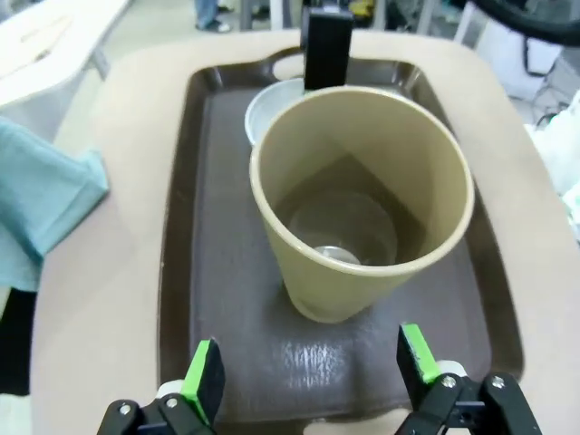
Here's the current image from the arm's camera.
Measure how far the mat at x=44, y=198 and the cup at x=362, y=198 are from each other.
A. 34.4 inches
B. 11.3 inches
C. 19.8 inches
=> B. 11.3 inches
What is the depth value of the cup at x=362, y=198?
A. 13.5 inches
B. 22.9 inches
C. 38.8 inches
D. 7.9 inches
=> D. 7.9 inches
How far from the camera would you say the mat at x=44, y=198 is?
A. 1.5 inches
B. 5.3 inches
C. 10.1 inches
D. 2.8 inches
=> C. 10.1 inches
What's the depth to pixel x=522, y=353?
A. 11.7 inches
B. 8.1 inches
=> B. 8.1 inches
